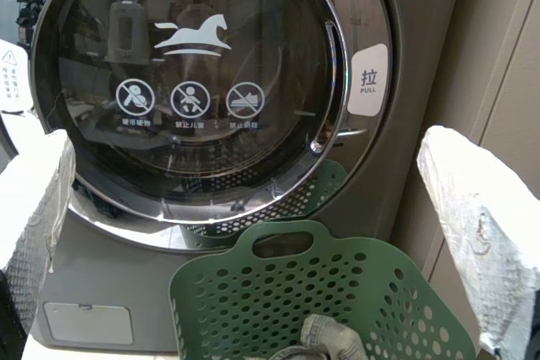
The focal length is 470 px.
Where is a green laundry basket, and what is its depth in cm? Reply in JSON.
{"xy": [244, 296], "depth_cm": 79.8}
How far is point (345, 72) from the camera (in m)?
0.622
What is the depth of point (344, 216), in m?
0.752
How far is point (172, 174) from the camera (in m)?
0.703
